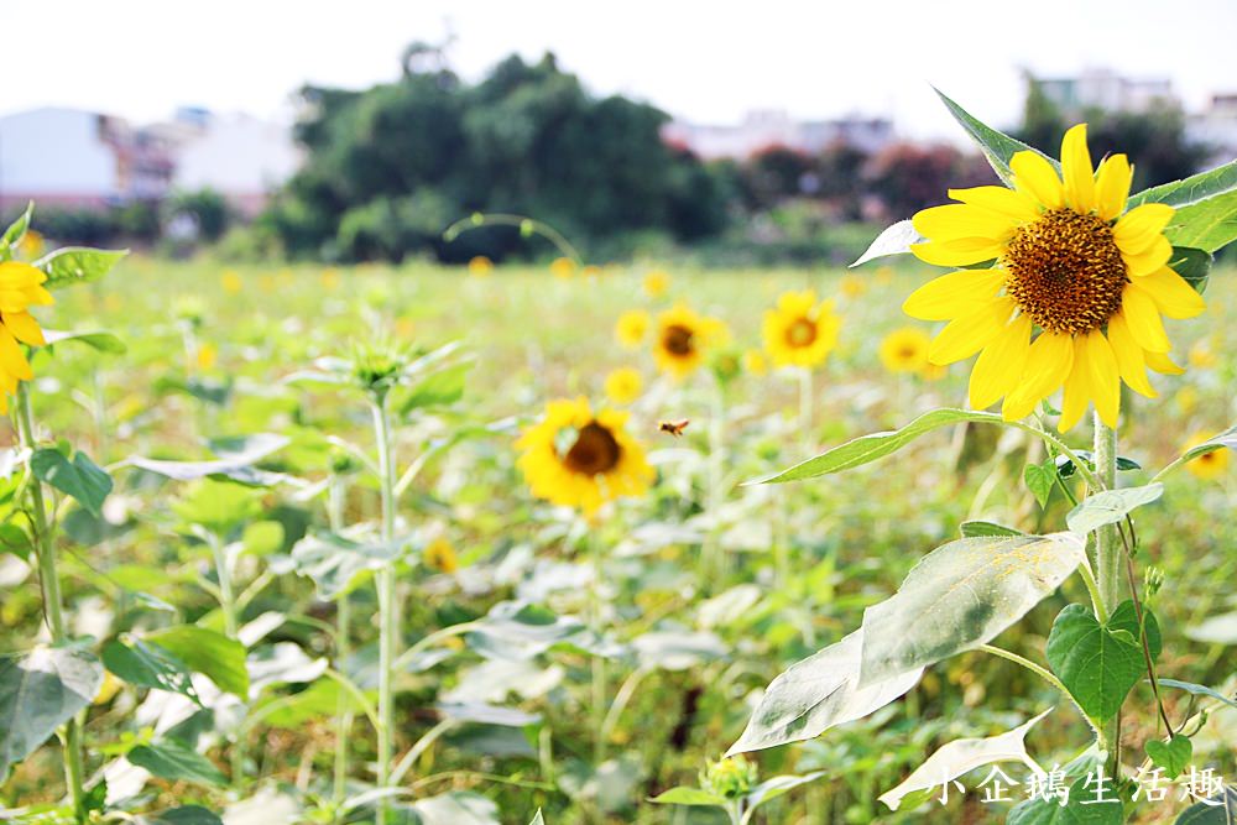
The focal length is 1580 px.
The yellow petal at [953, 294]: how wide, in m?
0.021 m
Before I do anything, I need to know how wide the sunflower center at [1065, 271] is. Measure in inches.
2.4 in
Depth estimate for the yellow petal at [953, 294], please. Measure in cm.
79.6 cm
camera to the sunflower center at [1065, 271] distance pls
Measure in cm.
77.1 cm
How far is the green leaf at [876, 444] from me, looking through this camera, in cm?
78.4 cm
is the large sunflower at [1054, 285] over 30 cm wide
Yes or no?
No
